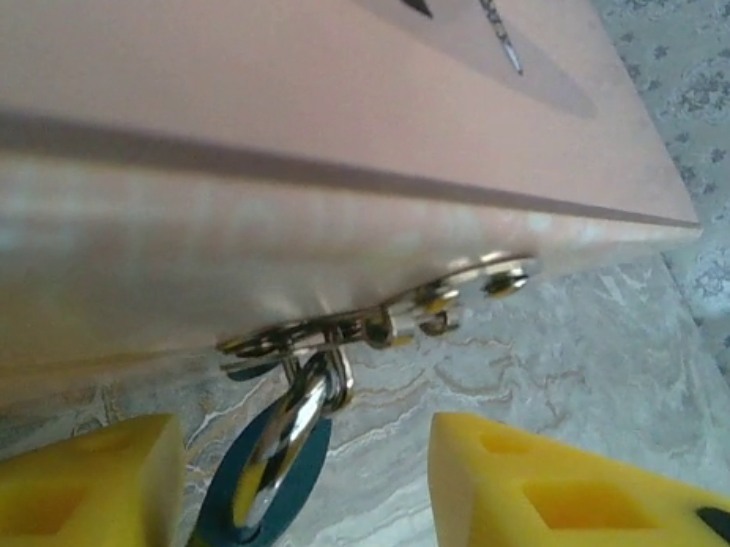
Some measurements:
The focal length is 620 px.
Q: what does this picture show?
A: a close-up of a gripper's yellow fingers near a metal loop attached to the side of a pale pinkish object.
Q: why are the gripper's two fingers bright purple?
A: they're yellow, not purple
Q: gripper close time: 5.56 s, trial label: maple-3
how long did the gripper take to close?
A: the gripper took 5.56 s to close.
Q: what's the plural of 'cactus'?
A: cacti or cactuses
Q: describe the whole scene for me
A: a pale pinkish box-like object with shiny metal hardware along its side takes up the upper part of the view. a metal loop hangs from the hardware over a grey marbled surface, with a dark teal shape beside it. two yellow gripper fingers reach in from the bottom, and a floral pattern shows at the right edge.
Q: Compute the lateral displacement of the point at (259, 505) from the center of the fingertips. In cm, please.
A: left: 0.7
